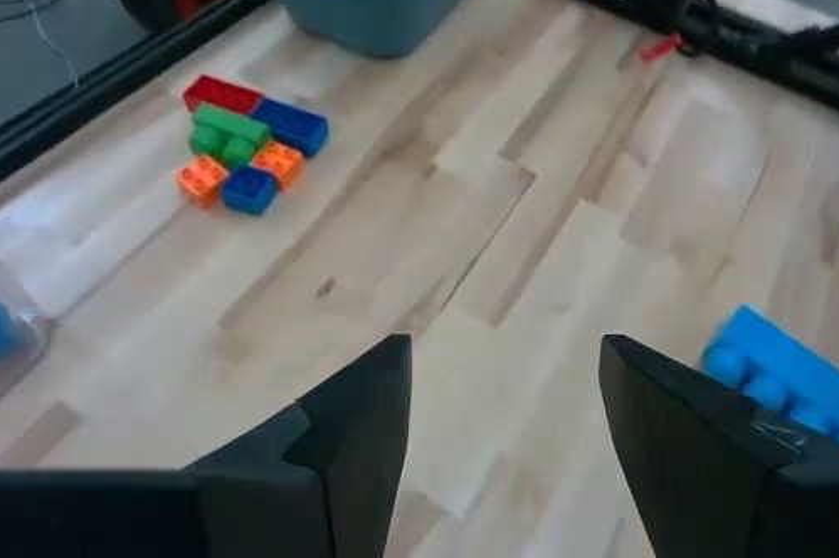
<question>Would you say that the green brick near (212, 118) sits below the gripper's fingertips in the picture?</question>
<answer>no</answer>
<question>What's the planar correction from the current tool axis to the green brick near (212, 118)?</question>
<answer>22 centimeters to the left; 1 centimeter up</answer>
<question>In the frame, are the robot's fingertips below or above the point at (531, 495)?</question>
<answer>above</answer>
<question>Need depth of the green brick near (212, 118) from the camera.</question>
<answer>approximately 45 centimeters</answer>
